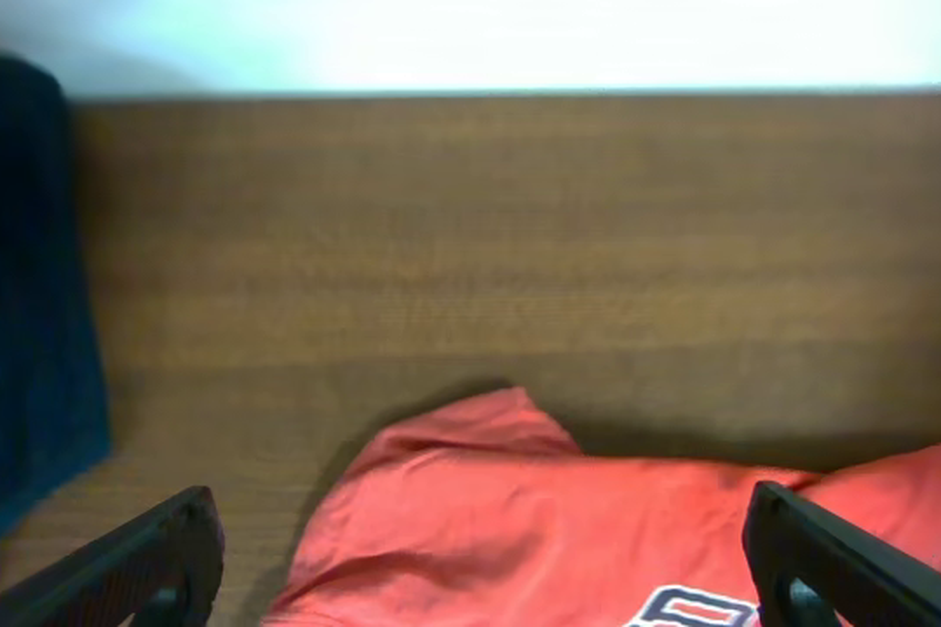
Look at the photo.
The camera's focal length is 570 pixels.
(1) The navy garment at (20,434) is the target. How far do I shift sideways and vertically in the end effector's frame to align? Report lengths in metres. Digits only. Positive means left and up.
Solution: +0.206, -0.084
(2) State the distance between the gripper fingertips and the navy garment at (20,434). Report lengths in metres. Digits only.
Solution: 0.256
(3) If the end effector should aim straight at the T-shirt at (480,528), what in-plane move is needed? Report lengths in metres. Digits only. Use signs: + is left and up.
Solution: +0.003, -0.120
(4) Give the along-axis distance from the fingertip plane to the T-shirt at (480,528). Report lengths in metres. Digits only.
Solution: 0.110
